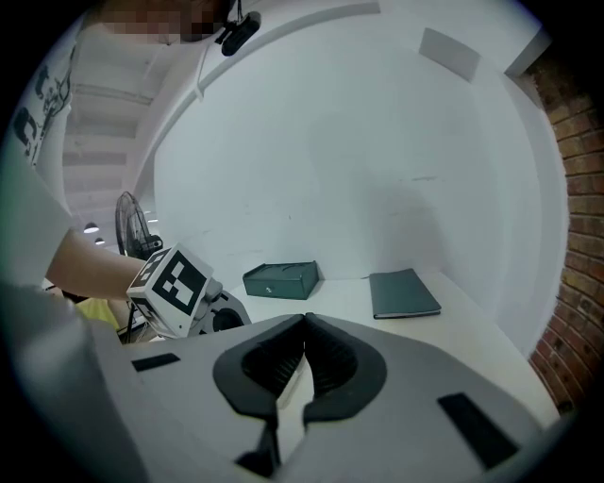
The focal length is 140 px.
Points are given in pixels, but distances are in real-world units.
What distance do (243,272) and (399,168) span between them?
82.6 centimetres

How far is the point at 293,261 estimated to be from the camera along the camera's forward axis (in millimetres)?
596

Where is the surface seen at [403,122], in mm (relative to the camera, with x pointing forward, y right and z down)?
(346, 349, -411)

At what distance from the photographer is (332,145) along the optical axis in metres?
0.455

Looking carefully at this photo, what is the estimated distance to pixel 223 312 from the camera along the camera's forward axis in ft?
0.623

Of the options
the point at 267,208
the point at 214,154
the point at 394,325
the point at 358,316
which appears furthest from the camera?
the point at 214,154

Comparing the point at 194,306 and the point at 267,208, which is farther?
the point at 267,208

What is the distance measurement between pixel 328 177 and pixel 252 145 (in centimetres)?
40.3

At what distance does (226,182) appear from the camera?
0.663 meters

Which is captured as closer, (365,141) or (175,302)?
(175,302)

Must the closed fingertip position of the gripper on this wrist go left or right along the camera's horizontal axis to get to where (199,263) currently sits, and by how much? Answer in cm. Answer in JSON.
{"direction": "left", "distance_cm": 12.1}

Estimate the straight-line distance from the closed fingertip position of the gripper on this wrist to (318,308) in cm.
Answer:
31.1

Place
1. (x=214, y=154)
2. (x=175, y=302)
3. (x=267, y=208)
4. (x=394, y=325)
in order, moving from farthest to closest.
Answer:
(x=214, y=154) > (x=267, y=208) > (x=394, y=325) > (x=175, y=302)

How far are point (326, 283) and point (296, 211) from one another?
298 mm

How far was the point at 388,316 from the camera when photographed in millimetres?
269

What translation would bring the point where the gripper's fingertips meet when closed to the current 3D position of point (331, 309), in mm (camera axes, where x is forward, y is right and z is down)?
(253, 85, 134)

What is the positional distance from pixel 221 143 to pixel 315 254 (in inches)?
30.84

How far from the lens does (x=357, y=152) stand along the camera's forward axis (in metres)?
0.429

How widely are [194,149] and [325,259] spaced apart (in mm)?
1100

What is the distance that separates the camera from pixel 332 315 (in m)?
0.333

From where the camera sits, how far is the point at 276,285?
0.463m

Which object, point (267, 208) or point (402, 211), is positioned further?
point (267, 208)

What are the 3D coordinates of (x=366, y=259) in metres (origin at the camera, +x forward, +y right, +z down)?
(0.483, 0.229, 0.069)

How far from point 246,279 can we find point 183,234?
856 millimetres

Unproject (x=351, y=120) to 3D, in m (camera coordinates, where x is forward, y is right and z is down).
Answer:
(0.410, 0.176, -0.435)

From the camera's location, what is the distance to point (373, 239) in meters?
0.463

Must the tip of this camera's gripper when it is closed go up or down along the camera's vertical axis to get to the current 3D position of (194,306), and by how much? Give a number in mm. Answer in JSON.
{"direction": "down", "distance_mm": 21}
